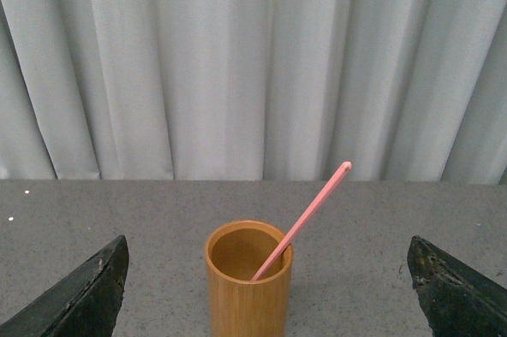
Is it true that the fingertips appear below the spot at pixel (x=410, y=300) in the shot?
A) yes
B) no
B)
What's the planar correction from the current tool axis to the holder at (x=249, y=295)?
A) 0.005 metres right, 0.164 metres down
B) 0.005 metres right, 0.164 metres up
A)
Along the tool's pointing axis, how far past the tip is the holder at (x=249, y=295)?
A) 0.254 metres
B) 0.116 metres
B)
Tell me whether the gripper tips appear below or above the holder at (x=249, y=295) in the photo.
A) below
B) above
B)
